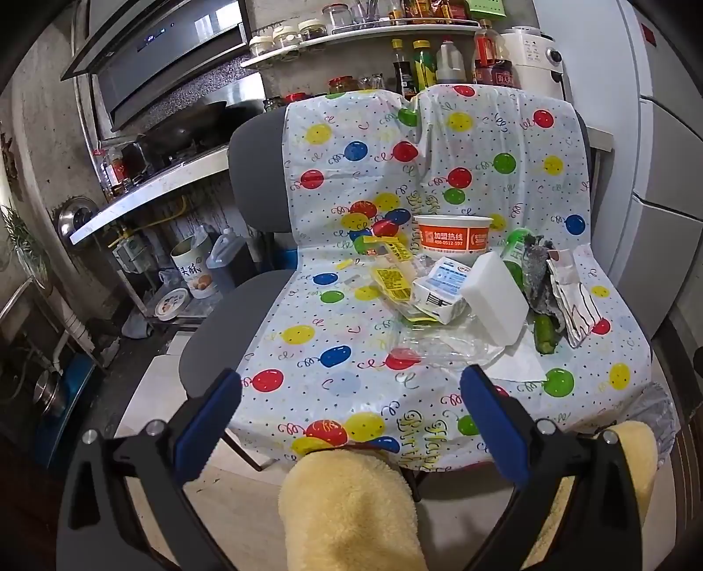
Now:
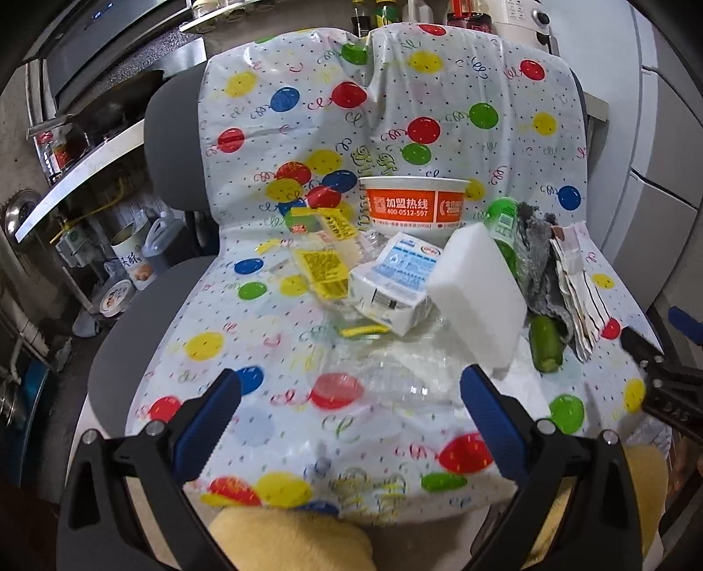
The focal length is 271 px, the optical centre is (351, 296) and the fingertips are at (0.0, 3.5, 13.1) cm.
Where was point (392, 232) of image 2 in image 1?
[438, 256]
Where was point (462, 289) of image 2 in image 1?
[481, 292]
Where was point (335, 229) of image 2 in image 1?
[396, 253]
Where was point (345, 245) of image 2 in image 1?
[404, 265]
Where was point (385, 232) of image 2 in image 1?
[433, 256]
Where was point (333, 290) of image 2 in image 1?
[399, 295]
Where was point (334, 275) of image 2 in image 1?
[398, 285]
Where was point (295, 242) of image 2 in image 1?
[361, 262]
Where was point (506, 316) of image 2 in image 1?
[513, 313]
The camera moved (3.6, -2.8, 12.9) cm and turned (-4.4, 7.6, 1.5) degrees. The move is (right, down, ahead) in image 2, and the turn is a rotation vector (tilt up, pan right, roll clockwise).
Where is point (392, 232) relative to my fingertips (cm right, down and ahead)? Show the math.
Same point in image 1: (438, 256)
Lens distortion: small
Without the rotation = (438, 256) rotated by (4.4, -7.6, -1.5) degrees = (399, 234)
Parallax in x = 399 − 392 = 7 px, too small to triangulate
Depth by eye ≈ 30.8 cm
Right of the camera ≈ 4.8 cm
Down from the camera ≈ -7.5 cm
Offset = (right, down, depth) − fingertips = (4.8, -7.5, 30.8) − (0.0, 3.5, 13.1) = (4.8, -11.0, 17.7) cm
Between the fingers? no
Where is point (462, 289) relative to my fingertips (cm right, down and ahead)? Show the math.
Same point in image 1: (481, 292)
Lens distortion: too large to triangulate
Depth by eye ≈ 16.8 cm
Right of the camera ≈ 7.3 cm
Down from the camera ≈ -0.5 cm
Offset = (right, down, depth) − fingertips = (7.3, -0.5, 16.8) − (0.0, 3.5, 13.1) = (7.3, -4.0, 3.7) cm
Between the fingers? no
